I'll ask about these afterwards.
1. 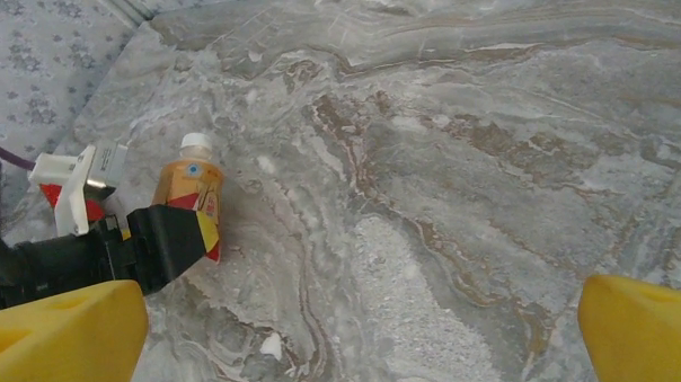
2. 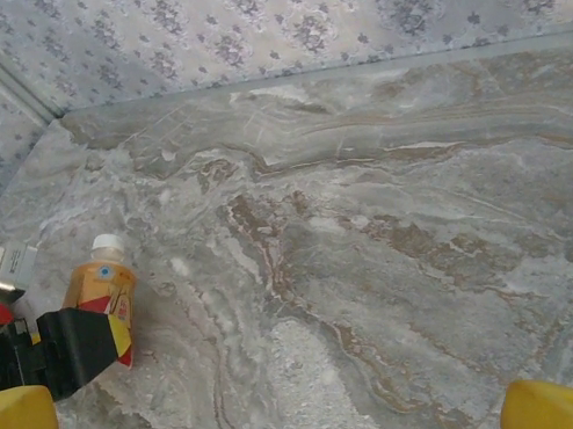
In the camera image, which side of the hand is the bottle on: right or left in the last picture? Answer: left
